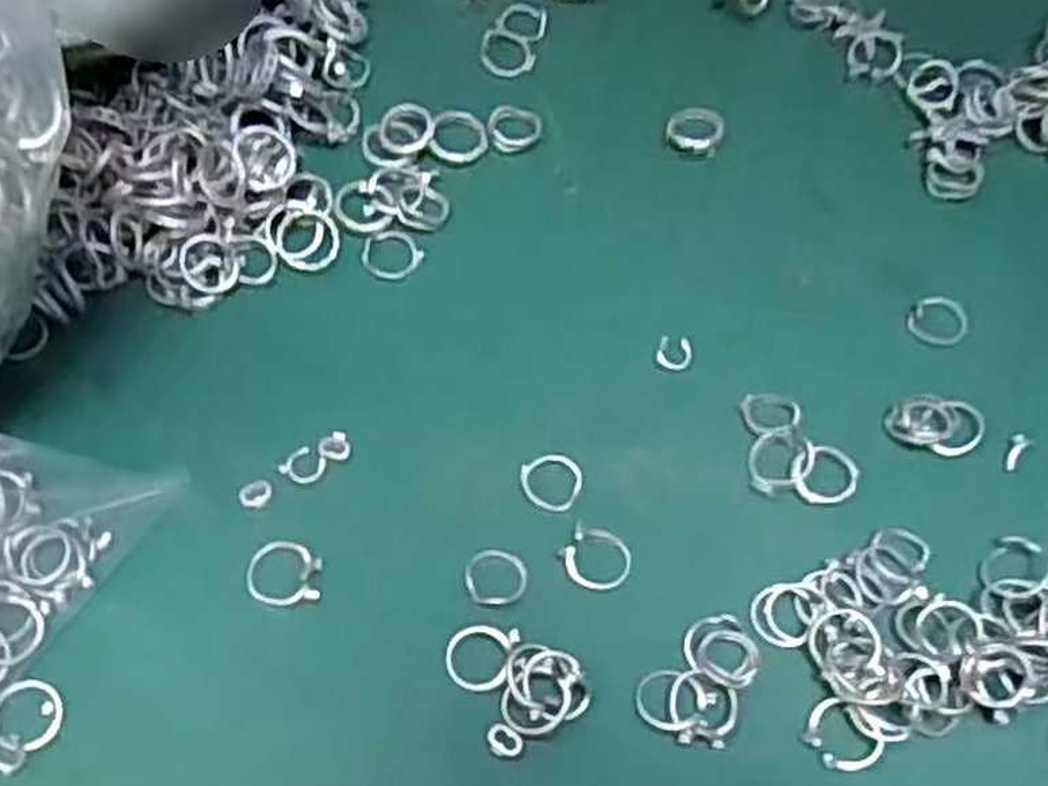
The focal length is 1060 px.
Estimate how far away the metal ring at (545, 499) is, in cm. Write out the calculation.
Edge pixels: (518, 482), (583, 482)
True size ≈ 2.2 cm
Size in pixels = 583 - 518 = 65 px
Distance = focal length · true size / size in pixels = 1060 · 2.2 / 65 = 35.9 cm
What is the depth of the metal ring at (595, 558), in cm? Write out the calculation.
Edge pixels: (559, 557), (632, 557)
True size ≈ 2.4 cm
Size in pixels = 632 - 559 = 73 px
Distance = focal length · true size / size in pixels = 1060 · 2.4 / 73 = 34.8 cm
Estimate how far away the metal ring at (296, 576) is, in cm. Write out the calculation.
Edge pixels: (245, 573), (321, 573)
True size ≈ 2.5 cm
Size in pixels = 321 - 245 = 76 px
Distance = focal length · true size / size in pixels = 1060 · 2.5 / 76 = 34.9 cm
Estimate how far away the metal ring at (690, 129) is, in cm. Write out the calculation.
Edge pixels: (664, 131), (725, 131)
True size ≈ 2.5 cm
Size in pixels = 725 - 664 = 61 px
Distance = focal length · true size / size in pixels = 1060 · 2.5 / 61 = 43.4 cm
